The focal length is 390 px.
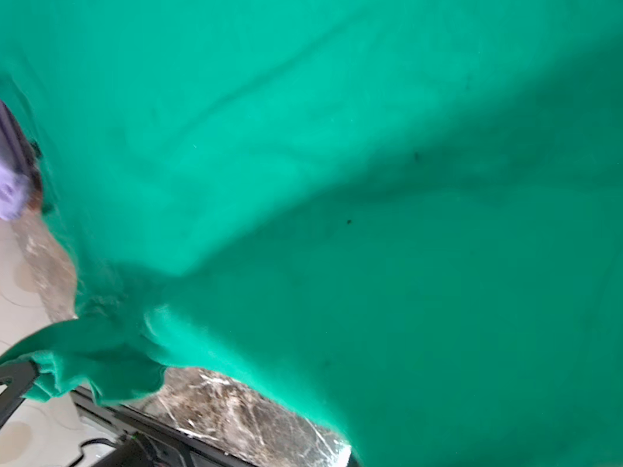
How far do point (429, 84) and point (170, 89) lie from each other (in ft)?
0.640

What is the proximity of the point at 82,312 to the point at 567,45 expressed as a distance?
1.729ft

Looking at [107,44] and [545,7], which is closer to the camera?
[545,7]

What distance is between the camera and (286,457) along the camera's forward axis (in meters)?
0.340

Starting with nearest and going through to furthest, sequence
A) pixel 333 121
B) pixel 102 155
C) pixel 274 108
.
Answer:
pixel 333 121 → pixel 274 108 → pixel 102 155

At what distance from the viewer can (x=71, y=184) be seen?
0.461m

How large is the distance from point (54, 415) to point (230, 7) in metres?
0.771

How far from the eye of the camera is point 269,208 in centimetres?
25.4

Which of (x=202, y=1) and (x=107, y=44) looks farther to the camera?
(x=107, y=44)

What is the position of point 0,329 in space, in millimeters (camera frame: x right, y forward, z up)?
(-477, 725, -142)

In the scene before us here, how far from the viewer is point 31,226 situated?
618 millimetres

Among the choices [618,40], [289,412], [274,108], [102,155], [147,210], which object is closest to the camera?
[618,40]

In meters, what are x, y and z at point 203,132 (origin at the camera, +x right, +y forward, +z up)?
(-0.067, 0.277, 0.062)

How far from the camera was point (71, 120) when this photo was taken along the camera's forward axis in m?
0.413

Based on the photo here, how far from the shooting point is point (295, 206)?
23.7 cm

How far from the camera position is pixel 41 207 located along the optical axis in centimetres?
56.6

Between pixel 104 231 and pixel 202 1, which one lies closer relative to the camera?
pixel 202 1

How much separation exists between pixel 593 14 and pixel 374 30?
0.087 metres

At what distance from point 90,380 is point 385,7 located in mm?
384

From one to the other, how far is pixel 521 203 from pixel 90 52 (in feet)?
1.141

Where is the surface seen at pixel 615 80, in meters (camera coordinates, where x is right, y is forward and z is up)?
(0.101, 0.115, 0.048)

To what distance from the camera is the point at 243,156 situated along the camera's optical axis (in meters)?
0.257

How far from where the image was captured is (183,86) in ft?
0.912
